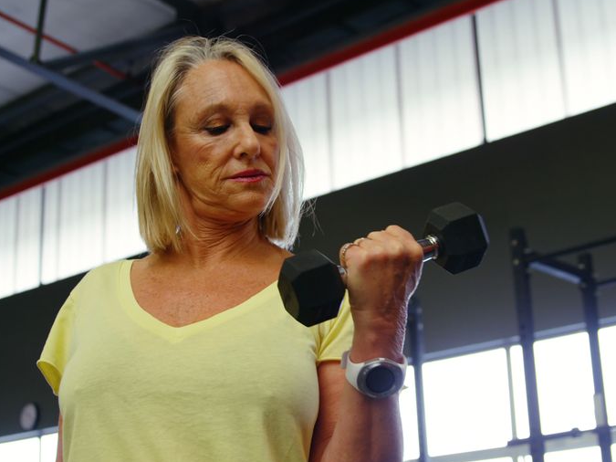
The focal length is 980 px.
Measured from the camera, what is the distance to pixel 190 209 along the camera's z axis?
1.31 m

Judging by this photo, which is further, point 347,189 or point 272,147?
point 347,189

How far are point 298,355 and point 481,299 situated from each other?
469 centimetres

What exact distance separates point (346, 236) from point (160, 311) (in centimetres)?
522

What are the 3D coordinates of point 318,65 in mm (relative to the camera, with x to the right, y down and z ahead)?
(61, -995, 5867)

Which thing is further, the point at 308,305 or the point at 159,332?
the point at 159,332

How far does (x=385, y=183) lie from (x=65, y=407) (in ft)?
17.0

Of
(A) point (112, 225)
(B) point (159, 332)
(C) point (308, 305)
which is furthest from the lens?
(A) point (112, 225)

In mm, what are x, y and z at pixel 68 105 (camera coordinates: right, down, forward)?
(-2064, -1086, 8592)

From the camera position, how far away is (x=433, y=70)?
6.30 meters

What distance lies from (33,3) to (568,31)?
368cm

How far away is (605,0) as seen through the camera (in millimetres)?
5552

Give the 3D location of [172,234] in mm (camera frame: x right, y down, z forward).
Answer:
(-181, 4, 1320)

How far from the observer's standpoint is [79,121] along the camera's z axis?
337 inches

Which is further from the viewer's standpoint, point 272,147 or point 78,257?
point 78,257

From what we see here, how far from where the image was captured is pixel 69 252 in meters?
8.15

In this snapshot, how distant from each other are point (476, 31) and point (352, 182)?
4.24 feet

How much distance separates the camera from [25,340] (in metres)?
8.01

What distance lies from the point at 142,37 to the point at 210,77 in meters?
6.05

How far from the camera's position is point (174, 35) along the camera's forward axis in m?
7.16

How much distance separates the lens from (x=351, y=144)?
6.64 m

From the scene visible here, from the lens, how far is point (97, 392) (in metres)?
1.13

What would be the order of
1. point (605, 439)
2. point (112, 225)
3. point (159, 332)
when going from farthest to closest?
point (112, 225)
point (605, 439)
point (159, 332)
